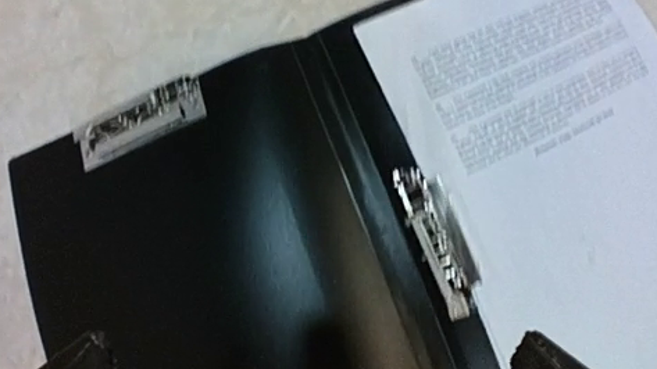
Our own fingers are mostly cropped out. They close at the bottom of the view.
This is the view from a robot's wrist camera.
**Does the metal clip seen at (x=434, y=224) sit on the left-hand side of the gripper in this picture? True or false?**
False.

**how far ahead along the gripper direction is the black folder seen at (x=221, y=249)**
16.3 cm.

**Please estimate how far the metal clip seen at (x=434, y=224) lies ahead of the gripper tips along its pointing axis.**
16.5 cm.

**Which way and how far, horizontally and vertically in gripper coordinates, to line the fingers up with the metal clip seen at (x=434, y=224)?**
Right 7.4 cm, down 8.6 cm.

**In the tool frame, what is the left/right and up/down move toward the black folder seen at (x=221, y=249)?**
Left 5.7 cm, down 10.3 cm.

